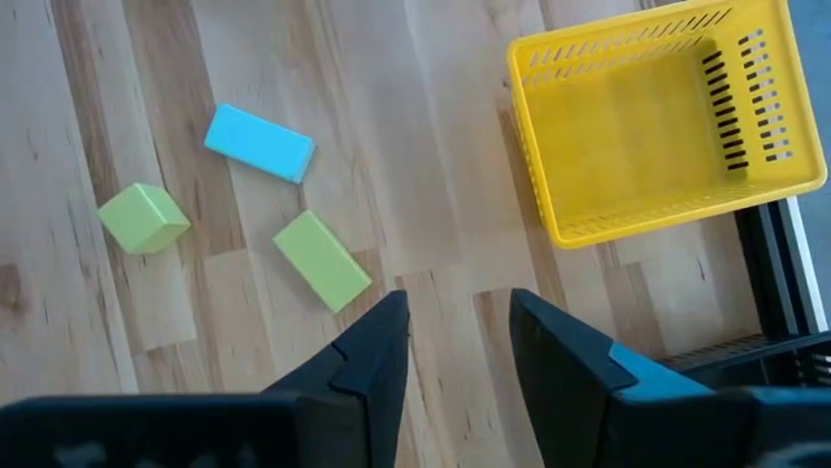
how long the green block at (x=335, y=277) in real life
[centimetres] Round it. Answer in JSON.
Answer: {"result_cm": 6}
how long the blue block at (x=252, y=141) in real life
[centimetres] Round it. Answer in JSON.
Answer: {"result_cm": 6}
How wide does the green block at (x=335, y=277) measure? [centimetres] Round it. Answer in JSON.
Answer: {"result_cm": 3}
